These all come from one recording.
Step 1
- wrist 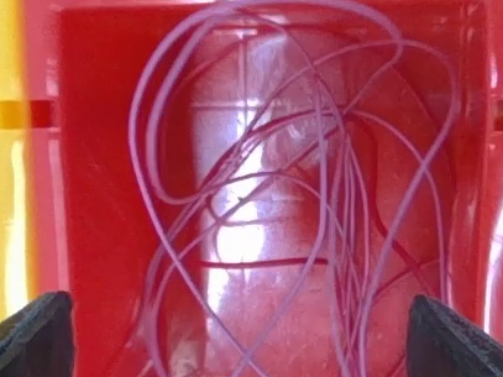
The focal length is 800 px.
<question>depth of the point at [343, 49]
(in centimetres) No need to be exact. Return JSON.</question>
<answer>{"value_cm": 26}</answer>
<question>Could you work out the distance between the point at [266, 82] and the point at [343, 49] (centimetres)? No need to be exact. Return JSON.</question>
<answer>{"value_cm": 3}</answer>
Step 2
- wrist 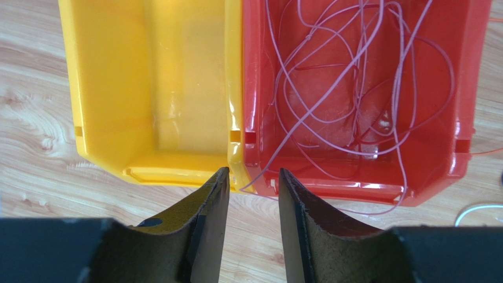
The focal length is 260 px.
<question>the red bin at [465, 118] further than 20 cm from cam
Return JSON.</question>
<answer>{"value": false}</answer>
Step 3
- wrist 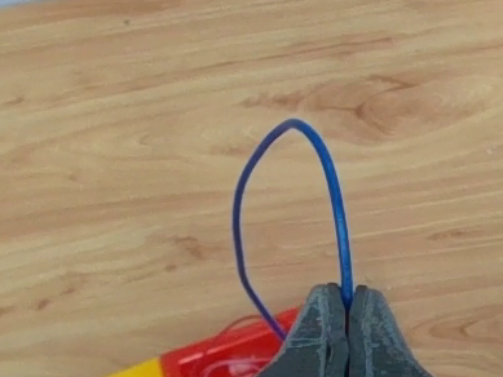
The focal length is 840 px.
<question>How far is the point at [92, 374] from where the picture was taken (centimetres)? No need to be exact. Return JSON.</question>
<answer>{"value_cm": 59}</answer>
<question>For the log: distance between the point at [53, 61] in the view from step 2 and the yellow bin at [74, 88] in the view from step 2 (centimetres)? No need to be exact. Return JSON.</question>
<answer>{"value_cm": 13}</answer>
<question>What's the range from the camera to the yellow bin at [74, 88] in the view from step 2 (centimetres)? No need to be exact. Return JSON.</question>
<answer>{"value_cm": 17}</answer>
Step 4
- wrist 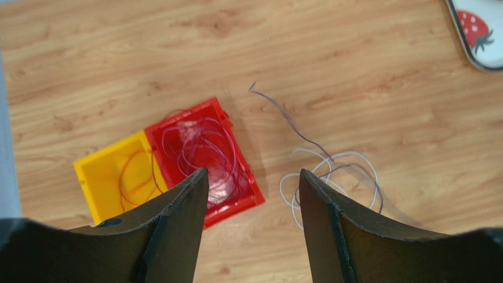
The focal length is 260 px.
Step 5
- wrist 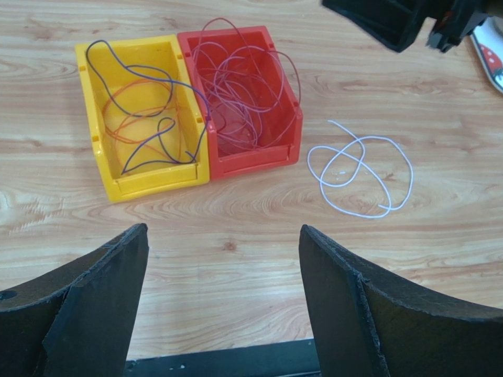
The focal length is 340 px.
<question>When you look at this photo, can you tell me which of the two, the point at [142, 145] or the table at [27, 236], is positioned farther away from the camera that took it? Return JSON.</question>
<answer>{"value": "point at [142, 145]"}</answer>
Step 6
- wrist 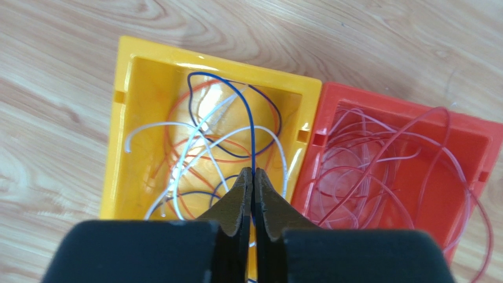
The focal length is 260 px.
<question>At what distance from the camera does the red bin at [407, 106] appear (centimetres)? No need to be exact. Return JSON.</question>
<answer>{"value_cm": 15}</answer>
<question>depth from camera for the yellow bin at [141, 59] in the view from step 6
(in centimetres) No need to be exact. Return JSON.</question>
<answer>{"value_cm": 15}</answer>
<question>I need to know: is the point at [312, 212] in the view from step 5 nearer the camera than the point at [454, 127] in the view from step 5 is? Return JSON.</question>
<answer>{"value": true}</answer>
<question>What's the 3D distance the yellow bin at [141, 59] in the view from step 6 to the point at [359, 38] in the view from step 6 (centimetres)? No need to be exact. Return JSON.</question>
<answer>{"value_cm": 18}</answer>
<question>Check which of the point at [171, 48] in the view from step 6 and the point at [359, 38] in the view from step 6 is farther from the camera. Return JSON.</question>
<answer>{"value": "point at [359, 38] in the view from step 6"}</answer>
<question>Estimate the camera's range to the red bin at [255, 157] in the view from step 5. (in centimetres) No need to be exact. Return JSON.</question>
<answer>{"value_cm": 43}</answer>
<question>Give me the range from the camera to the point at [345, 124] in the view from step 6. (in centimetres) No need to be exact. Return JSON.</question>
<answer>{"value_cm": 23}</answer>
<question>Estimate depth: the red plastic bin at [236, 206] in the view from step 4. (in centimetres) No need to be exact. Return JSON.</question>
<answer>{"value_cm": 40}</answer>
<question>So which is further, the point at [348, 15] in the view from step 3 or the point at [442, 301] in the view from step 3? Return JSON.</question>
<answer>{"value": "point at [348, 15] in the view from step 3"}</answer>
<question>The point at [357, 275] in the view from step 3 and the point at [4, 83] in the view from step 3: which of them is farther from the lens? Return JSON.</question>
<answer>{"value": "point at [4, 83] in the view from step 3"}</answer>
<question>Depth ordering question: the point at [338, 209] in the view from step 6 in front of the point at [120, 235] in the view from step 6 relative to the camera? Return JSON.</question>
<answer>{"value": false}</answer>
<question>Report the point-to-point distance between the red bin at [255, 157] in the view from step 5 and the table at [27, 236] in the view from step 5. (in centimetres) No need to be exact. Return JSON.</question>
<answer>{"value_cm": 28}</answer>
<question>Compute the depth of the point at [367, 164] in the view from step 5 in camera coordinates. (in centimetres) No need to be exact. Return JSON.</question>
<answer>{"value_cm": 52}</answer>
